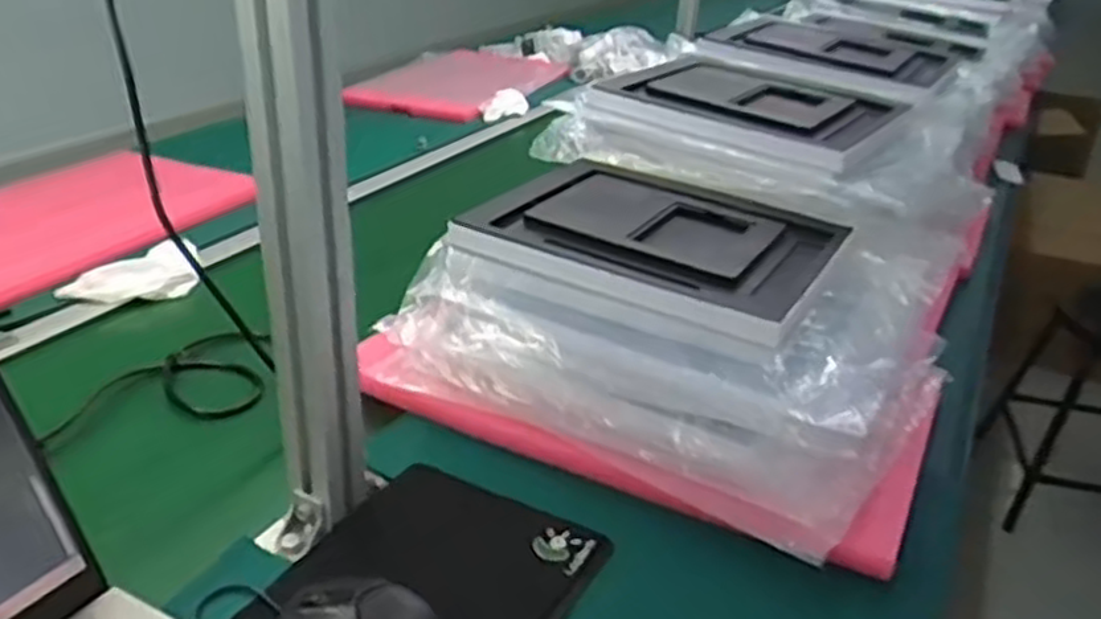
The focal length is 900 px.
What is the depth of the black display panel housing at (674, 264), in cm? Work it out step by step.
Edge pixels: (449, 222), (797, 315)
Actual span ≈ 33.0 cm
Apparent span = √((797 - 449)² + (315 - 222)²) = 360 px
Depth = focal length · actual span / apparent span = 900 · 33.0 / 360 = 82.5 cm
